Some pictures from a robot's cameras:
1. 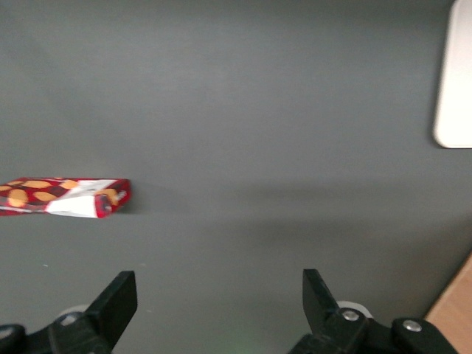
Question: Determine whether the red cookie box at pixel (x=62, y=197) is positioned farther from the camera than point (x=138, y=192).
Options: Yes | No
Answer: No

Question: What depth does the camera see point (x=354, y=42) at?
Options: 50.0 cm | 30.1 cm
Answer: 50.0 cm

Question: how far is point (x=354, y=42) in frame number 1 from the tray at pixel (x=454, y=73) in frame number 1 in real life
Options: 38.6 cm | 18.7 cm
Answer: 18.7 cm

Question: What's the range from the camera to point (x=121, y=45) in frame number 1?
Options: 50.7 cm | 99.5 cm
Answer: 50.7 cm

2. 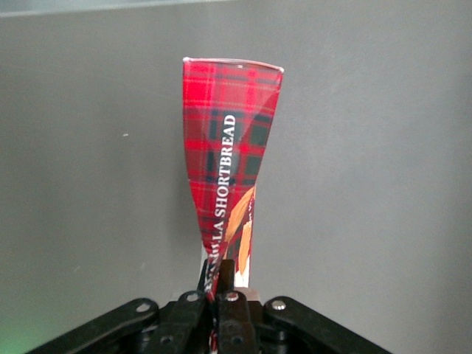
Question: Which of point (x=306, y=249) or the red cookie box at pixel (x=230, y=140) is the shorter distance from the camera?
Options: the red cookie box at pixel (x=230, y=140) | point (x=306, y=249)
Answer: the red cookie box at pixel (x=230, y=140)

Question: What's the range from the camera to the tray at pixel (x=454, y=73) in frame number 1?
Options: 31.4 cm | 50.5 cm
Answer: 50.5 cm

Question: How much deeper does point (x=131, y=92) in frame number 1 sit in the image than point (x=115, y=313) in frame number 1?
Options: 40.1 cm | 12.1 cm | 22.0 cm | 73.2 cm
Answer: 40.1 cm

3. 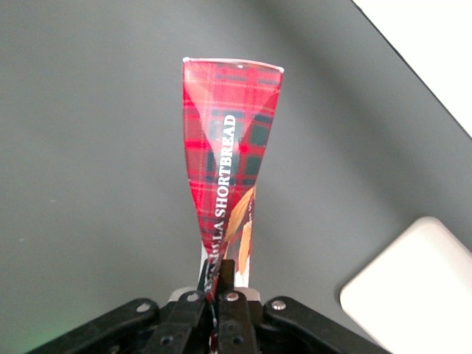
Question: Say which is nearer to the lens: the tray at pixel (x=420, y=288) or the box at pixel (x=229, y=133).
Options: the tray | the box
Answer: the box

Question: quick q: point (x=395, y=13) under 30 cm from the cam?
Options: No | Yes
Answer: No

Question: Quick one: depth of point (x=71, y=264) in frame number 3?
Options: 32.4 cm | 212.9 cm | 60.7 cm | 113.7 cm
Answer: 60.7 cm

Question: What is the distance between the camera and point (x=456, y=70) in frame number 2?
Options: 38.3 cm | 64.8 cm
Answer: 38.3 cm

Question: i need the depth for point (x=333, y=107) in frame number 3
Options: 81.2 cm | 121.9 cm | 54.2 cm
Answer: 54.2 cm

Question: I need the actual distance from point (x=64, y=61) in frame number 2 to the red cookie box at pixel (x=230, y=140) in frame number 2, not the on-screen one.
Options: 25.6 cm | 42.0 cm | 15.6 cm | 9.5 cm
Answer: 42.0 cm

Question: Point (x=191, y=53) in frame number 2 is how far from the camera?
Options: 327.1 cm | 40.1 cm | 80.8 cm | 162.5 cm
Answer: 40.1 cm

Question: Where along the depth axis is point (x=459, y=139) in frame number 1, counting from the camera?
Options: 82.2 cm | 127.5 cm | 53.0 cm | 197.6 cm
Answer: 53.0 cm

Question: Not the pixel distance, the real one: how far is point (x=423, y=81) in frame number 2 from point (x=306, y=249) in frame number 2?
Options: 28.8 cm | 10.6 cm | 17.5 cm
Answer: 28.8 cm

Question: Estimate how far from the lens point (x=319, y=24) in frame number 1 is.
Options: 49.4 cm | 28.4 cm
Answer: 49.4 cm

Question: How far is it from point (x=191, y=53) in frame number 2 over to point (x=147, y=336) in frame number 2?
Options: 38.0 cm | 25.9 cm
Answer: 38.0 cm

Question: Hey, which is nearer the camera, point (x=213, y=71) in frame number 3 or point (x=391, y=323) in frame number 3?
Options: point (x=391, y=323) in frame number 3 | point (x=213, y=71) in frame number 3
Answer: point (x=213, y=71) in frame number 3

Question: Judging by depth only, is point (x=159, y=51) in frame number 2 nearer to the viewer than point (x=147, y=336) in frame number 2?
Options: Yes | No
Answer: No

